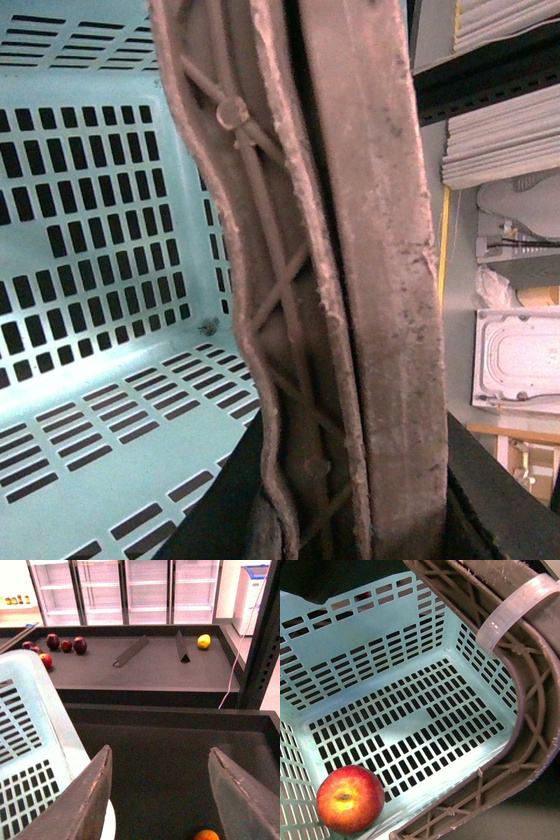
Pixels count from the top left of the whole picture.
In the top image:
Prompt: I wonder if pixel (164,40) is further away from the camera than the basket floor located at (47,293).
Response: no

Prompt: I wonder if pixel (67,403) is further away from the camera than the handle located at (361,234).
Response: yes

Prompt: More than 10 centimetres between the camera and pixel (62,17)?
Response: yes

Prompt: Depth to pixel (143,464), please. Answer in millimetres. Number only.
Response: 249

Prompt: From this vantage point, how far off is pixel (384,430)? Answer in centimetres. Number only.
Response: 6.7

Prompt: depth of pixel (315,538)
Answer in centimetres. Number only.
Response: 7.3

